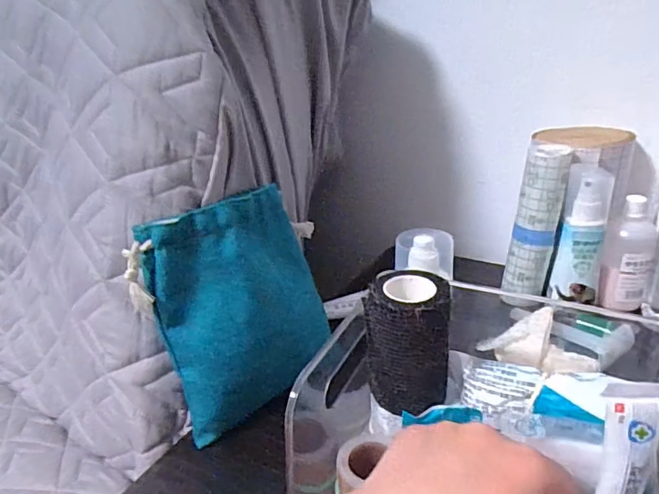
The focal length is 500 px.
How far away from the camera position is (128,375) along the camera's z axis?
0.373m

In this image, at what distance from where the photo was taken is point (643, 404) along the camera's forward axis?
0.219m

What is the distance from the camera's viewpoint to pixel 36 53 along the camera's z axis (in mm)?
443

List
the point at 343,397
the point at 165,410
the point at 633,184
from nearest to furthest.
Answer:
1. the point at 343,397
2. the point at 165,410
3. the point at 633,184

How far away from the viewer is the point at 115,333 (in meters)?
0.369

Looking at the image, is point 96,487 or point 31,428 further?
point 31,428

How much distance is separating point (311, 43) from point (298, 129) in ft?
0.260

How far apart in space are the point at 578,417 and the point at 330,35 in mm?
383

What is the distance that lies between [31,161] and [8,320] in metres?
0.215

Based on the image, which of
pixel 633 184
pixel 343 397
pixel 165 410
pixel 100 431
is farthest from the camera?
pixel 633 184

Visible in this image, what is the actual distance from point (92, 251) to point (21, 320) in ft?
0.877

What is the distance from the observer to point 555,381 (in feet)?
0.876

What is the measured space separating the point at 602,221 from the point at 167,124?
36.6 centimetres

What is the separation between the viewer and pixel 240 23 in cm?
38.4

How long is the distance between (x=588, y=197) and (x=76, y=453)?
0.530 metres

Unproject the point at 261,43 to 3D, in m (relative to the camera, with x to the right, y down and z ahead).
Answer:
(-0.056, -0.165, 0.401)

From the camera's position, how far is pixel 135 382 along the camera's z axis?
0.371 m

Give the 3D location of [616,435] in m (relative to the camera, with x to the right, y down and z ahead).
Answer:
(0.125, 0.083, 0.223)

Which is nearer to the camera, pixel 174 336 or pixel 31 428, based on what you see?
pixel 174 336

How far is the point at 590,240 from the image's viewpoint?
1.458 ft

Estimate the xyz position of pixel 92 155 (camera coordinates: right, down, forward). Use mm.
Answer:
(-178, -69, 368)

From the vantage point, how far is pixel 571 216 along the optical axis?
44.4 centimetres

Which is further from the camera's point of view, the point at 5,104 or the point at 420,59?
the point at 420,59
